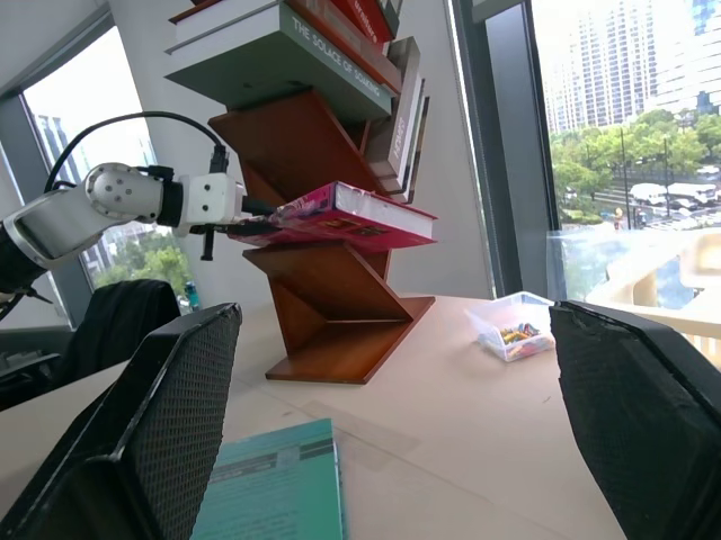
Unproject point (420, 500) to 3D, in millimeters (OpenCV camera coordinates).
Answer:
(49, 170, 325)

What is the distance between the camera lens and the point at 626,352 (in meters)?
0.07

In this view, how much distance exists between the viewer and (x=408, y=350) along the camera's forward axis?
1.928 ft

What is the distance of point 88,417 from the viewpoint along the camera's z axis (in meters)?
0.06

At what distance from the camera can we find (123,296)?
1.12 metres

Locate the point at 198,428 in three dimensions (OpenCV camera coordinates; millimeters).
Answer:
(-27, 27, 76)

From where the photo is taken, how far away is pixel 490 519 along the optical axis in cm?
29.4

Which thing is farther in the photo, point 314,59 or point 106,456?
point 314,59

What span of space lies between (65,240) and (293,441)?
275 millimetres

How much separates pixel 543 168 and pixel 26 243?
0.92 meters

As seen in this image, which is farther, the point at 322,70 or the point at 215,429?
the point at 322,70

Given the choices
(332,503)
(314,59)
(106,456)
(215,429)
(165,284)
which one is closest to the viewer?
(106,456)

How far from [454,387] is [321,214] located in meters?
0.23

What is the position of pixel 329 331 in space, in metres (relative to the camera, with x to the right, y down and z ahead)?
(-0.039, 0.098, 0.700)

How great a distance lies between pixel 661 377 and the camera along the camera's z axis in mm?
64

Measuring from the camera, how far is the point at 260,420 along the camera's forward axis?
487mm

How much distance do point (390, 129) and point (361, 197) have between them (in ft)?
0.53

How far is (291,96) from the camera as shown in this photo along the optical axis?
18.99 inches

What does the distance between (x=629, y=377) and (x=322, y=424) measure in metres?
0.39

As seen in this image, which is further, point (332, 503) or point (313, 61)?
point (313, 61)

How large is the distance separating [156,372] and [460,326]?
1.950 ft

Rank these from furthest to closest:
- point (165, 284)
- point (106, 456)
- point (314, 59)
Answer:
point (165, 284) → point (314, 59) → point (106, 456)

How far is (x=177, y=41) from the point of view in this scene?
43.1 centimetres
